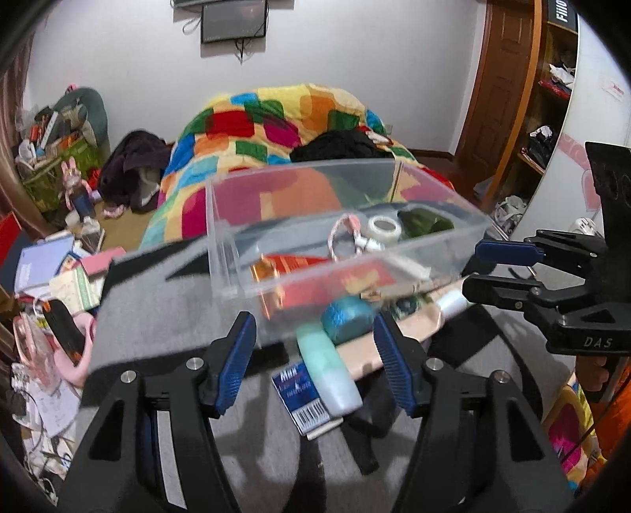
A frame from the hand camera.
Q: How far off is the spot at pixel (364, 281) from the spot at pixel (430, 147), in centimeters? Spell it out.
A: Two hundred fifty-two centimetres
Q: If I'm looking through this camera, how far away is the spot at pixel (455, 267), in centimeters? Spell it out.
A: Twenty-three centimetres
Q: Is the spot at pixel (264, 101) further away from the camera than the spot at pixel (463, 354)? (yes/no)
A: Yes
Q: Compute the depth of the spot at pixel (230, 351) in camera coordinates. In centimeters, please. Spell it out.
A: Eight centimetres
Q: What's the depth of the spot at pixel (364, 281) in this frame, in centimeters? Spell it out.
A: Seventeen centimetres
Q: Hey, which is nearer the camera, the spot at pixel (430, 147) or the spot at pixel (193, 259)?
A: The spot at pixel (193, 259)
